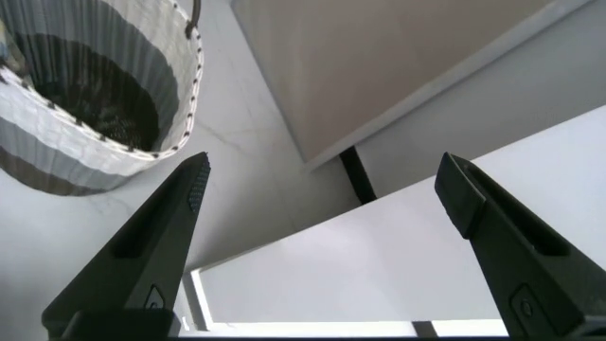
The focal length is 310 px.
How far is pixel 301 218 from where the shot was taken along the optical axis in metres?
1.14

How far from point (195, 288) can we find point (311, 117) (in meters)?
0.71

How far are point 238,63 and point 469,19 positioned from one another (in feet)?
2.63

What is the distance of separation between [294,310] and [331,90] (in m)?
0.77

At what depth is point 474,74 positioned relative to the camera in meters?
0.82

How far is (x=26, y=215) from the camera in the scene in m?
0.67

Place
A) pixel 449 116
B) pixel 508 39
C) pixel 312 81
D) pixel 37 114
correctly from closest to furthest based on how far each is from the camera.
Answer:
pixel 37 114 < pixel 508 39 < pixel 449 116 < pixel 312 81

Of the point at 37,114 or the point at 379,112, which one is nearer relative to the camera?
the point at 37,114

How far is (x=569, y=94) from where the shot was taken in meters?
0.71

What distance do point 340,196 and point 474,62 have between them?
28.14 inches

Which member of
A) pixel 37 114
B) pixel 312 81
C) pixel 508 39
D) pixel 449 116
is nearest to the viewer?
pixel 37 114

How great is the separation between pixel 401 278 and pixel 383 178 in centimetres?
77.8

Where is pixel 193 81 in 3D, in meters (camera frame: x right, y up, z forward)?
(-0.183, 0.151, 0.518)

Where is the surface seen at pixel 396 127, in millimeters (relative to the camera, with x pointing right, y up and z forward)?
(322, 147, 1037)

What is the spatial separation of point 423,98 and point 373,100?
0.16 m

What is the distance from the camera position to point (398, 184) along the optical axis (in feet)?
3.57

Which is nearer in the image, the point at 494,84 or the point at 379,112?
the point at 494,84

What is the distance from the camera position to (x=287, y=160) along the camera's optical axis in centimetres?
118.4

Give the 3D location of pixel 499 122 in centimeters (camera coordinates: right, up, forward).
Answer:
(54.2, 13.1, 82.7)

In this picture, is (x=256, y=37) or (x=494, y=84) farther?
(x=256, y=37)

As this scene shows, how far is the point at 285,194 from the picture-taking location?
1.13 metres

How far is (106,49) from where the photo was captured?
0.73 m

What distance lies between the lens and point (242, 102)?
1140mm
